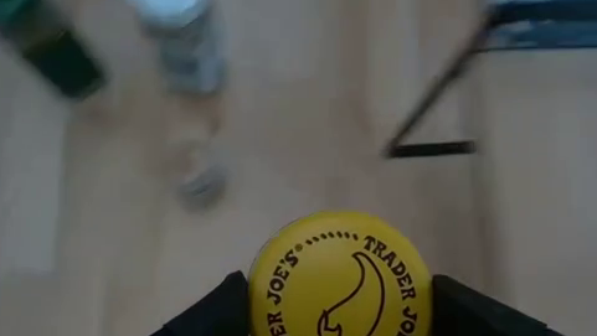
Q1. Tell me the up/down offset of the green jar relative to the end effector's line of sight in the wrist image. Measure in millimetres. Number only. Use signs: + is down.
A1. -85

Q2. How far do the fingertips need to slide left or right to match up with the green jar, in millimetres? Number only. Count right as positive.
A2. -182

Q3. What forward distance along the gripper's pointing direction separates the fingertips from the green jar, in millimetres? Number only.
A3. 183

